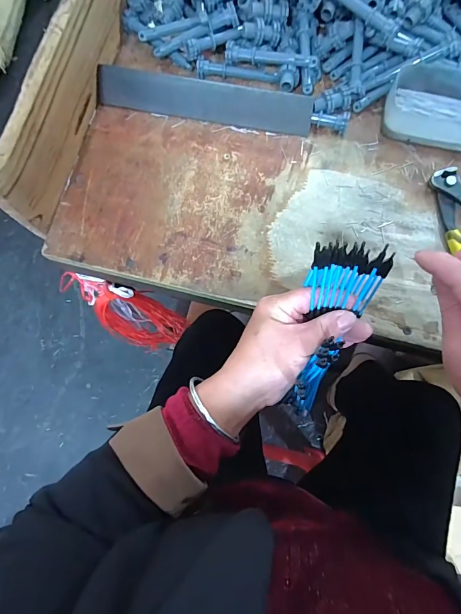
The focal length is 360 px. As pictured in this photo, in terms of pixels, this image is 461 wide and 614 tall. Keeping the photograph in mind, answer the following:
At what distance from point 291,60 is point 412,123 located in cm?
14.2

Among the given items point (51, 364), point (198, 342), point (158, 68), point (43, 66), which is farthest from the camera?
point (51, 364)

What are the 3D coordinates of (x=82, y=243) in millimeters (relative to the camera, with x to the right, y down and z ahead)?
(-148, -63, 366)

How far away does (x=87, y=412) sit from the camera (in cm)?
111.4

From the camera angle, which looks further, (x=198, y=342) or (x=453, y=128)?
(x=198, y=342)

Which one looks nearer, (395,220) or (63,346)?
(395,220)

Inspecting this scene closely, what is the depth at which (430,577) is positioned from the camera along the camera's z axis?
226mm

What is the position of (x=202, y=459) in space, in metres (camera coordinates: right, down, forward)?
(-0.021, 0.117, 0.280)

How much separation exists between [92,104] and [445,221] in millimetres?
388

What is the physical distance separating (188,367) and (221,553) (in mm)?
339

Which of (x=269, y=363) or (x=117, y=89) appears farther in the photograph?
(x=117, y=89)

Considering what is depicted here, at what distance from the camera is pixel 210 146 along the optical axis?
387 millimetres

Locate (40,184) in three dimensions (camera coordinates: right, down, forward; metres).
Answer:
(-0.175, -0.113, 0.337)

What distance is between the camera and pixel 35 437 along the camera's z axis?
1.121m

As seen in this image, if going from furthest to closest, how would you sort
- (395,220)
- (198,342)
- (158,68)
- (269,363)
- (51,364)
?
(51,364)
(198,342)
(158,68)
(395,220)
(269,363)

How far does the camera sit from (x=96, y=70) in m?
0.384

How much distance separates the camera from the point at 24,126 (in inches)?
11.87

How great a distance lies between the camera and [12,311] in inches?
47.27

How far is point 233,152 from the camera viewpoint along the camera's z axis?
385mm

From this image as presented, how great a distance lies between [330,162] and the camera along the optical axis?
38.0 centimetres

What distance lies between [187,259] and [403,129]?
263 mm

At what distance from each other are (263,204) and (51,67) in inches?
8.65

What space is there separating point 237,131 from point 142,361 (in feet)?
2.811
